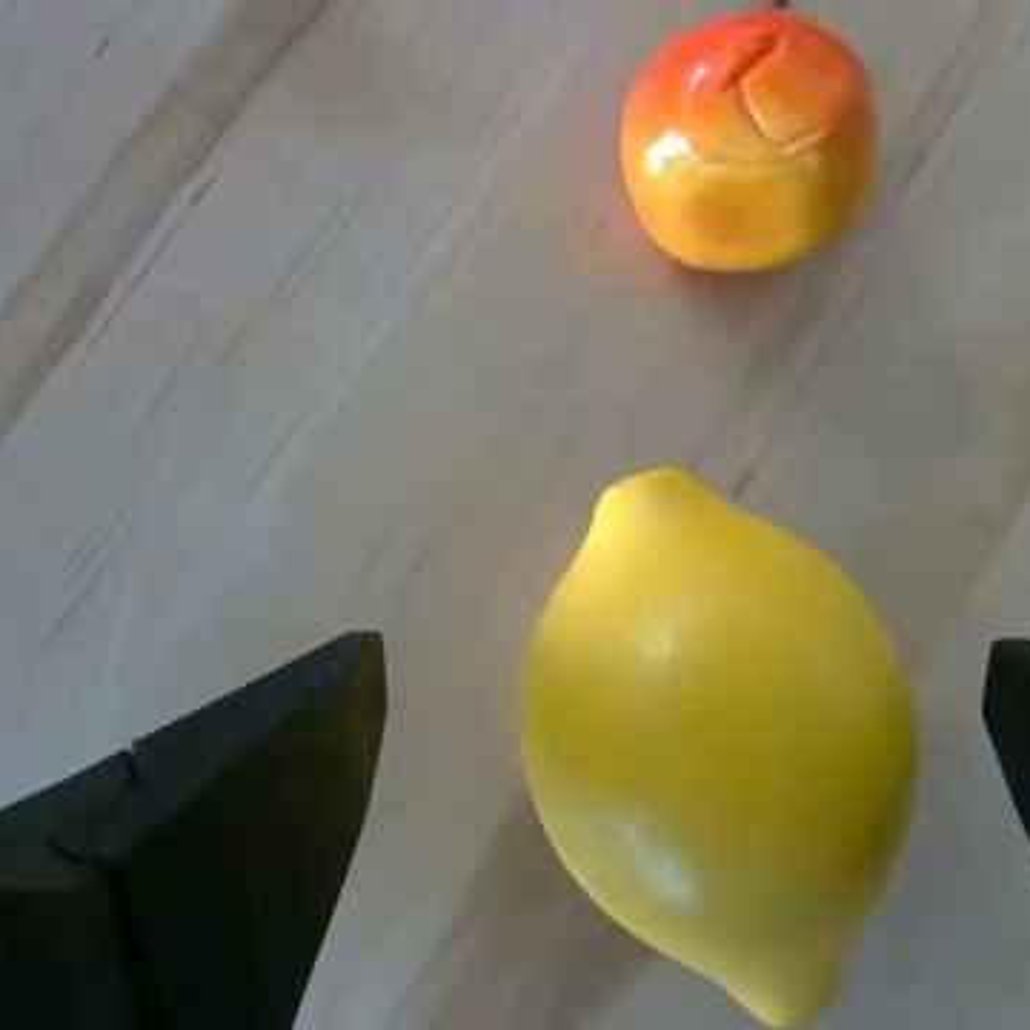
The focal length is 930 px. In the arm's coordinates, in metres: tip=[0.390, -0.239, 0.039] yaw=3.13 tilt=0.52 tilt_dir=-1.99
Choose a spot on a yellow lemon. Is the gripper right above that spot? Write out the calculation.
Yellow lemon: at (719, 745)
Spot straight below the gripper: (681, 685)
Error right in the picture ≈ -0.002 m
Error up in the picture ≈ -0.005 m
Picture right, in the arm's axes = (cos(yaw), sin(yaw)) = (cos(3.13), sin(3.13)) = (-1.000, 0.012)
Picture up, in the arm's axes = (-sin(yaw), cos(yaw)) = (-0.012, -1.000)
Move = error right × picture right + error up × picture up = -0.002 × (-1.000, 0.012) + (-0.005) × (-0.012, -1.000) = (0.002, 0.005) m
Target = tip + move = (0.390, -0.239) + (0.002, 0.005) = (0.392, -0.234) m
Distance to move = √(0.002² + 0.005²) = 0.005 m
Lined up (within 0.02 m)? 0.005 < 0.02, so yes
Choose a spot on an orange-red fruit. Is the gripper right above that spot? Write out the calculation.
Orange-red fruit: at (748, 138)
Spot straight below the gripper: (681, 685)
Error right in the picture ≈ 0.005 m
Error up in the picture ≈ 0.063 m
Picture right, in the arm's axes = (cos(yaw), sin(yaw)) = (cos(3.13), sin(3.13)) = (-1.000, 0.012)
Picture up, in the arm's axes = (-sin(yaw), cos(yaw)) = (-0.012, -1.000)
Move = error right × picture right + error up × picture up = 0.005 × (-1.000, 0.012) + 0.063 × (-0.012, -1.000) = (-0.006, -0.063) m
Target = tip + move = (0.390, -0.239) + (-0.006, -0.063) = (0.384, -0.302) m
Distance to move = √((-0.006)² + (-0.063)²) = 0.063 m
Lined up (within 0.02 m)? 0.063 ≥ 0.02, so no
